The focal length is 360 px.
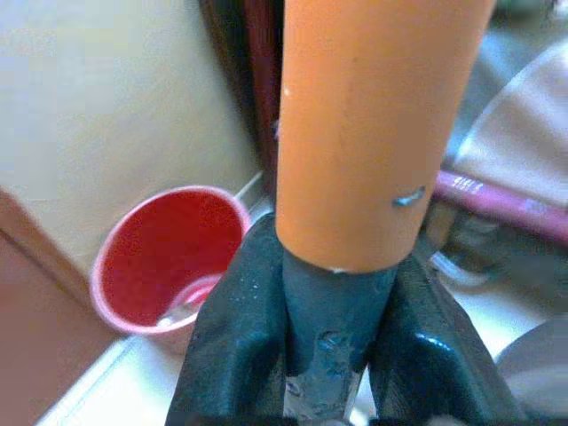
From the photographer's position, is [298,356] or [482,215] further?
[482,215]

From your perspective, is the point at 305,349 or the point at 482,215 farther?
the point at 482,215

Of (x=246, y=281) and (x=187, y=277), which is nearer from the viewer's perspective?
(x=246, y=281)

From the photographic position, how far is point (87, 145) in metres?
0.599

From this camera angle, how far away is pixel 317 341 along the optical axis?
0.221ft

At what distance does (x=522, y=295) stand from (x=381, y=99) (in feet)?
2.984

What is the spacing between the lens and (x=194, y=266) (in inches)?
32.36

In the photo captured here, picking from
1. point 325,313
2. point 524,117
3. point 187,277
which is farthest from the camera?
point 187,277

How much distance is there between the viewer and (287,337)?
70 mm

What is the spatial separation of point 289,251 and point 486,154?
591 millimetres

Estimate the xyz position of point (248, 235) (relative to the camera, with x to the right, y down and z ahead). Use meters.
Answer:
(-0.008, 0.005, 0.077)

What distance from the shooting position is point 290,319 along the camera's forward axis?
68 millimetres

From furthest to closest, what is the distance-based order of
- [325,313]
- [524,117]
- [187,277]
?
[187,277], [524,117], [325,313]

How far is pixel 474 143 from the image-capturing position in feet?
1.831

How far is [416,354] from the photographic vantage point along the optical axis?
0.060 meters

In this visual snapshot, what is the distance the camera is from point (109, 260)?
640 millimetres

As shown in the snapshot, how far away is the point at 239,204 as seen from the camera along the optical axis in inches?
24.56

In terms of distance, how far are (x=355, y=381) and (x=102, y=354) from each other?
2.894 ft

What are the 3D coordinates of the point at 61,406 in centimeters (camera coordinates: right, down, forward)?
(-47.1, 40.3, 75.1)

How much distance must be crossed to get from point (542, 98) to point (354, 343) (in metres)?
0.552

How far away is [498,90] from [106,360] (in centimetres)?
89.0

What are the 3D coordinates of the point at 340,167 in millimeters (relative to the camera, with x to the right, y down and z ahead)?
(8, -7, 55)

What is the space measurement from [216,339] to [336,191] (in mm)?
31
